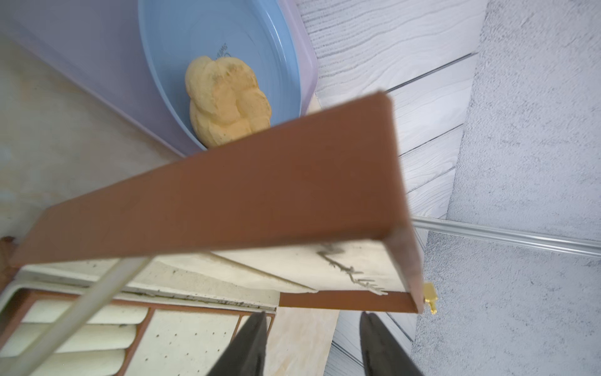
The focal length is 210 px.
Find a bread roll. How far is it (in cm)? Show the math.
Position in the image: (224, 104)
Endpoints: (189, 109), (258, 83)
Size in pixels = √((258 − 189)² + (109 − 83)²) = 74 px
Real size ≈ 7.4 cm
Depth = focal length × real size ÷ size in pixels = 210 × 7.4 ÷ 74 = 21.0 cm
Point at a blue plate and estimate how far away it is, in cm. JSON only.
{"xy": [208, 39], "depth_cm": 21.0}
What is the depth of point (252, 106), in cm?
22.1
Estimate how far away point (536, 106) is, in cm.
34.4
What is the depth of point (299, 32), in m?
0.32
